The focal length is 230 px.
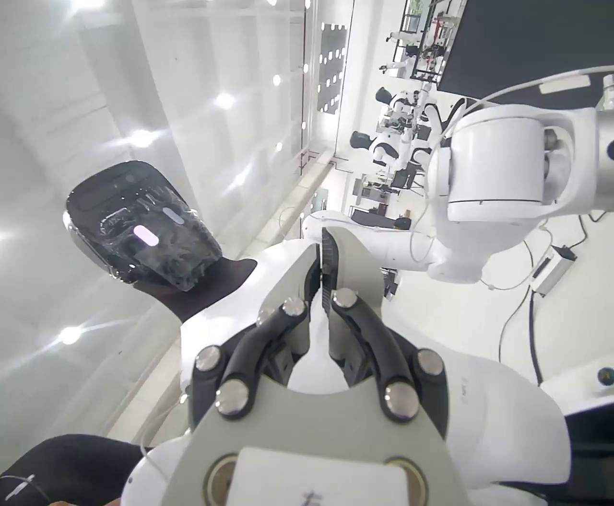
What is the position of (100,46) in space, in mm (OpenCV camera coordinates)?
(-2526, -2264, 2204)

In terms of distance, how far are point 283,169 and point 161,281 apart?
624.6 centimetres

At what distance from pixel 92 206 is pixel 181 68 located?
13.704 feet

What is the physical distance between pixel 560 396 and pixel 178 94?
4.70 metres

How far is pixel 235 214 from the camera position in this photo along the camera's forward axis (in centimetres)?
519.8

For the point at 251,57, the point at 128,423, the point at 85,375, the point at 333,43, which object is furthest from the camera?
the point at 333,43

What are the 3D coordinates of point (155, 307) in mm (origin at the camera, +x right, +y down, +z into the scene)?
(-2711, 1027, 3576)

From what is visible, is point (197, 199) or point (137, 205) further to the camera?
point (197, 199)

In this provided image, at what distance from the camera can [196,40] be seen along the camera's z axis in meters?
3.16

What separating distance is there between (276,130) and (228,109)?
1575 mm

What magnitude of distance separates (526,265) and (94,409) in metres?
5.38

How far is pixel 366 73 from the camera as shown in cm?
517.7

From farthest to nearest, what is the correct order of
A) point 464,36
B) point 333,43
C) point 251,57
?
point 333,43
point 251,57
point 464,36

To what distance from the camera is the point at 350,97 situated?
5.68 metres

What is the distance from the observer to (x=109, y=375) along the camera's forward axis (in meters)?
3.07

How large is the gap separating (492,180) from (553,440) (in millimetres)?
446

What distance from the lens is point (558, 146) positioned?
189mm

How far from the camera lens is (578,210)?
0.18 meters

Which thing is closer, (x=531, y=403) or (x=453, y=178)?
(x=453, y=178)

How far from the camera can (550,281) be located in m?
1.27

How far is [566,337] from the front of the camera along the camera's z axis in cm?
110.0

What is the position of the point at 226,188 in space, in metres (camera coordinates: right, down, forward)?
(-1.960, -1.200, 4.706)

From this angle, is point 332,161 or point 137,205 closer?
point 137,205
